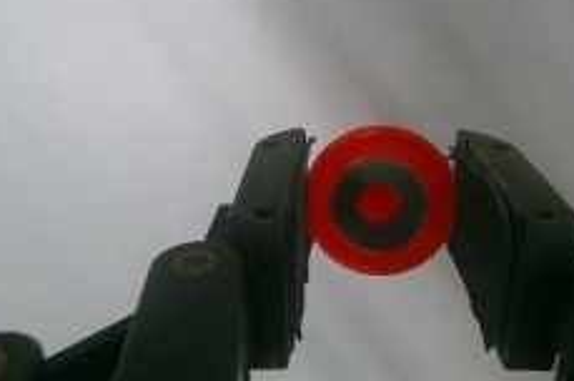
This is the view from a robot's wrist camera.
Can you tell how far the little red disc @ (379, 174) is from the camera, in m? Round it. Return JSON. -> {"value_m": 0.09}
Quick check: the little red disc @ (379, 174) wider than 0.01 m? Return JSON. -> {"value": true}
